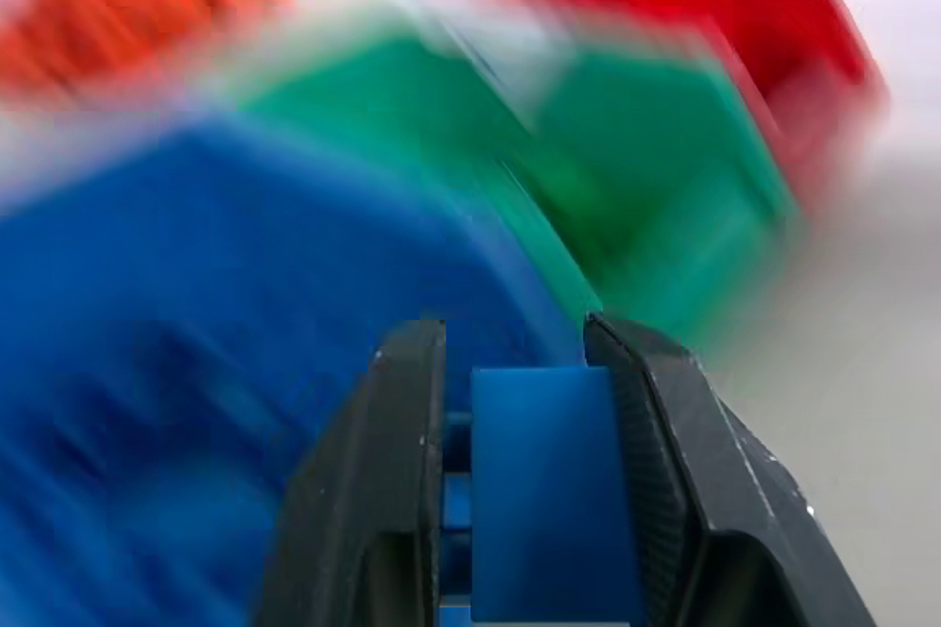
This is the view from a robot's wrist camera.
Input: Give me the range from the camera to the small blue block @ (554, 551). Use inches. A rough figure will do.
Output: 3 inches
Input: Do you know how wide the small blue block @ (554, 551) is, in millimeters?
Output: 17 millimeters
